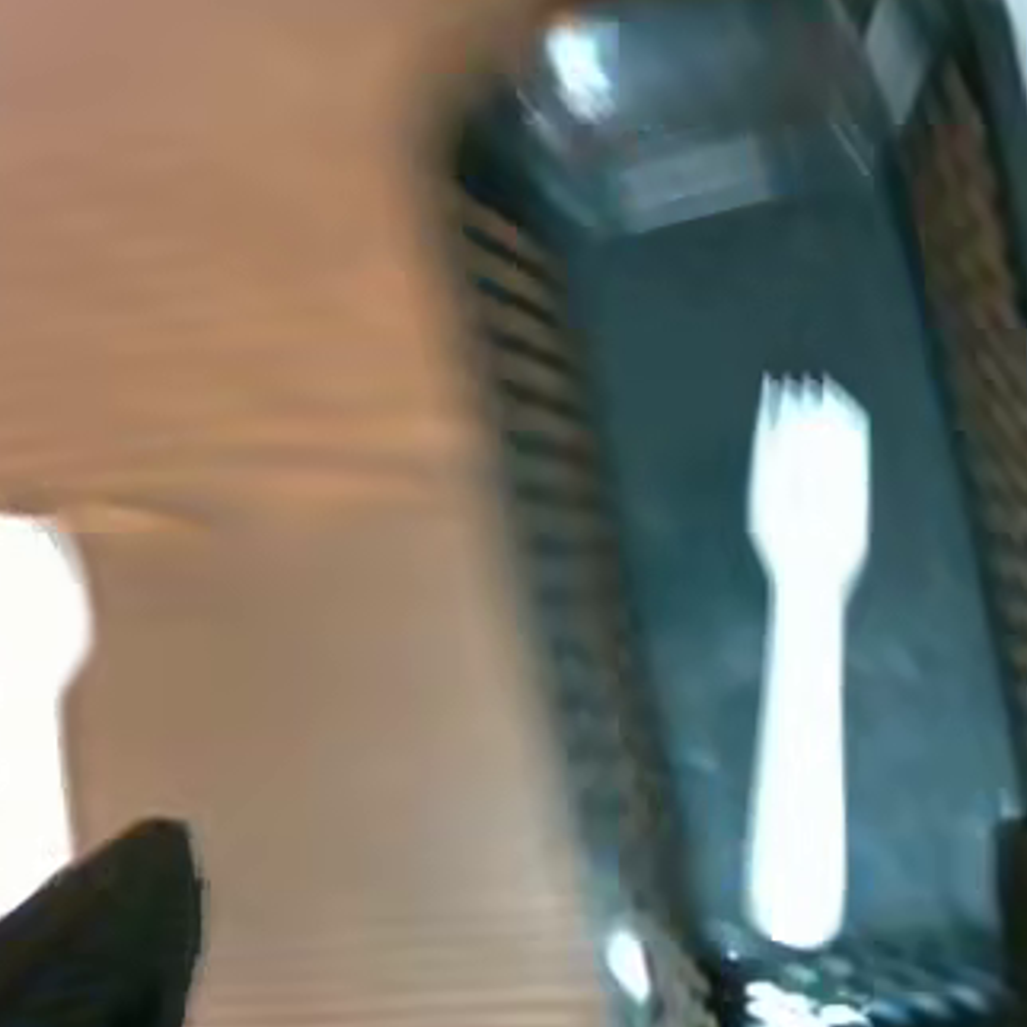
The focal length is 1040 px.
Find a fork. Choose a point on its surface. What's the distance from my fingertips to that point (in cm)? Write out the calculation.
Where the fingertips would meet: pixel (615, 862), depth ≈ 9.5 cm
Fork: pixel (798, 671), depth ≈ 30.2 cm
Forward = object depth − fingertip depth = 30.2 − 9.5 = 20.7 cm
Right of the fingertips ≈ 5.1 cm
Down from the fingertips ≈ 1.7 cm
Straight-line distance = √(forward² + right² + down²) = √(20.7² + 5.1² + 1.7²) = 21.4 cm
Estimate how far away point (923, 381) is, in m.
0.298
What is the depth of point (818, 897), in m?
0.301
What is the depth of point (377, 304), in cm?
31.7
